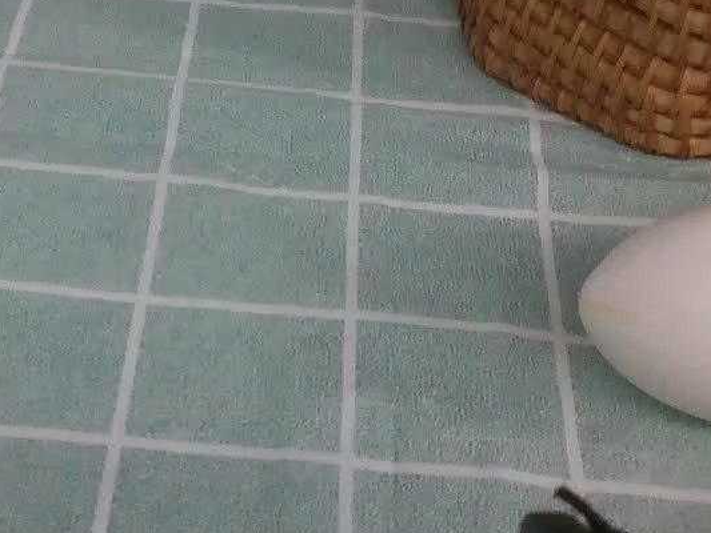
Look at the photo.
larger camera distance the spot at pixel (691, 241) or the spot at pixel (584, 251) - the spot at pixel (584, 251)
larger camera distance the spot at pixel (635, 65) or the spot at pixel (458, 464) - the spot at pixel (635, 65)
the spot at pixel (448, 436) observed depth - 9.7 inches
